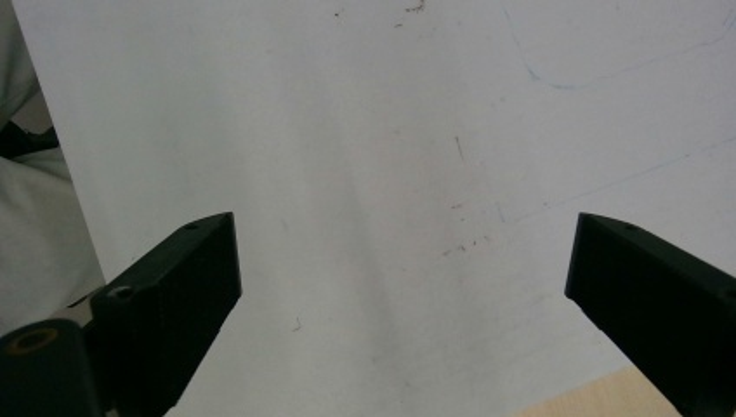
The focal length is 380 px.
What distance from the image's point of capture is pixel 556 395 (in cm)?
25.0

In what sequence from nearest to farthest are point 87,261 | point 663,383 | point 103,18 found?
point 663,383 < point 103,18 < point 87,261

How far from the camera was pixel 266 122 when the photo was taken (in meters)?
0.240

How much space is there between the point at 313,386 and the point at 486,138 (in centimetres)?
19.7

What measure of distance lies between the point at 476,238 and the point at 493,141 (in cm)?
6.6

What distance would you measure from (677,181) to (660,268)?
9.99 inches

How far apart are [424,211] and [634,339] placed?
170 mm

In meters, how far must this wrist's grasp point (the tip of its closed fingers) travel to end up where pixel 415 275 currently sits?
0.139

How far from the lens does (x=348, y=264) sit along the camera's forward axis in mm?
241

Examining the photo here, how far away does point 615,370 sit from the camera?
0.835 ft

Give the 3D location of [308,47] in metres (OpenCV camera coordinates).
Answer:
(-0.038, -0.104, 0.244)

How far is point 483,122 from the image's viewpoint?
253 mm

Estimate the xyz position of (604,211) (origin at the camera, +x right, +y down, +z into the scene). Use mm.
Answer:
(164, 2, 258)

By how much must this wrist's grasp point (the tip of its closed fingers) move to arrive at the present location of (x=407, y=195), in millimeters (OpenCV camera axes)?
(17, -15, 134)

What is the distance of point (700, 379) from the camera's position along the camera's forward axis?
6.6cm

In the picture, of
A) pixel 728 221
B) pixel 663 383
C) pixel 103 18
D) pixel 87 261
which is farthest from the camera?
pixel 87 261

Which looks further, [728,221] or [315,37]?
[728,221]

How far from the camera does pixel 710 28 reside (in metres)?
0.271

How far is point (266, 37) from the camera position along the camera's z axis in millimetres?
242

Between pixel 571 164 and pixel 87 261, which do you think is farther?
pixel 87 261

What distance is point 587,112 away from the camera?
0.260 metres

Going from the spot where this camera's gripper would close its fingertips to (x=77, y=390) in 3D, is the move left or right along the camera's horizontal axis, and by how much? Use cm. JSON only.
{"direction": "left", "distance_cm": 4.7}

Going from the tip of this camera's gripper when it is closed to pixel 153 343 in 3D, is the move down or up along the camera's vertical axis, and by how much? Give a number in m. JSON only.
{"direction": "down", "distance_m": 0.017}

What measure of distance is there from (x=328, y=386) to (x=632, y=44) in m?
0.313

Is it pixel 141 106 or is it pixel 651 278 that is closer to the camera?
pixel 651 278

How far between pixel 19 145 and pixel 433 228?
522 mm

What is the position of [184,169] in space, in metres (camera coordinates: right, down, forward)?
(-0.114, -0.024, 0.235)
